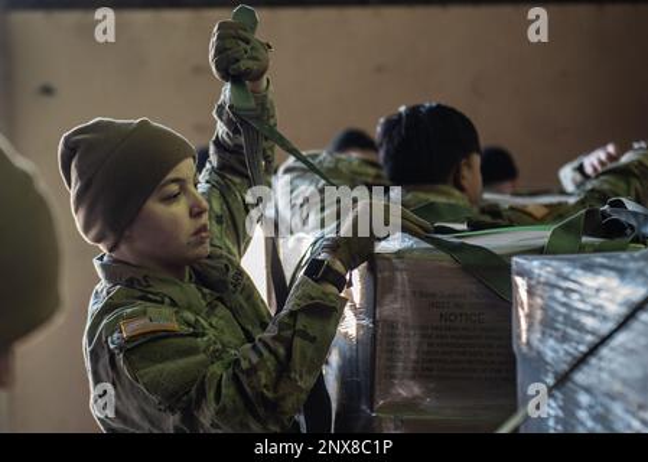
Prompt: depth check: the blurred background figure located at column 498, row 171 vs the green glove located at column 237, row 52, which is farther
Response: blurred background figure

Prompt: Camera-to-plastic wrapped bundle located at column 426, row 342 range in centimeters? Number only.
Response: 224

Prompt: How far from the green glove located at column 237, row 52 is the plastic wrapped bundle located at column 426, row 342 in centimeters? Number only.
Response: 69

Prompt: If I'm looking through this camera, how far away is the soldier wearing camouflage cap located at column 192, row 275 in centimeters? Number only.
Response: 242

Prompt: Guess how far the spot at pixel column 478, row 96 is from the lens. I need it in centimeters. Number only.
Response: 578

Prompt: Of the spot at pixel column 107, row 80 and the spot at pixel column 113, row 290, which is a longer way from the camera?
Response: spot at pixel column 107, row 80

